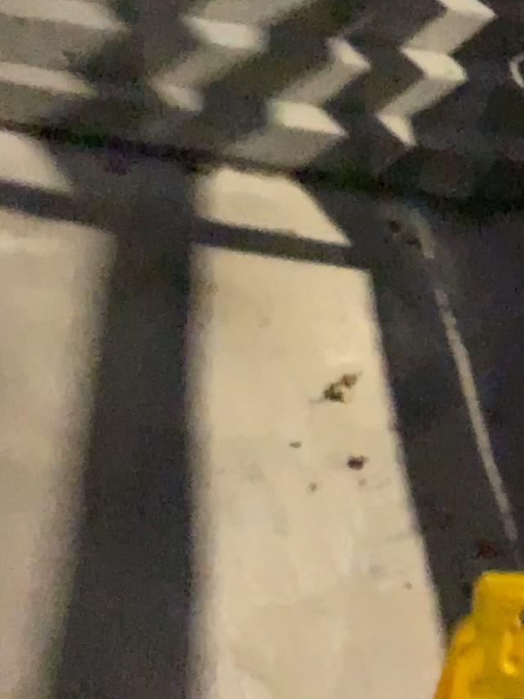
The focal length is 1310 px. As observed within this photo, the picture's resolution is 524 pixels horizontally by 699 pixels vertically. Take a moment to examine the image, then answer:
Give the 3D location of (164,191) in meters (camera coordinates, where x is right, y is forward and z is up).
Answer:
(-0.30, 4.11, 0.49)

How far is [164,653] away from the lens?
7.06ft

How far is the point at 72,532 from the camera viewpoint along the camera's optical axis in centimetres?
245

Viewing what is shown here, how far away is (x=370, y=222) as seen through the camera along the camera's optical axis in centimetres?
403

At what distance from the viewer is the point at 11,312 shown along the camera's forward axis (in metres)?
3.25

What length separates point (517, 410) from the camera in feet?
9.87

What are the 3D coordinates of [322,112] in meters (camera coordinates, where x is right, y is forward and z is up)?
(0.21, 4.46, 0.81)

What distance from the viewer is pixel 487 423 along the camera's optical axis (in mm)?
2957

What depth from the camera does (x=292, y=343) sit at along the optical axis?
3274mm

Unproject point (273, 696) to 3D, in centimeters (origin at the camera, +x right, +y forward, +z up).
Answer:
(2, 207, -55)

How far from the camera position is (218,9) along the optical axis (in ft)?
15.4

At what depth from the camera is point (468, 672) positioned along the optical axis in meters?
1.38
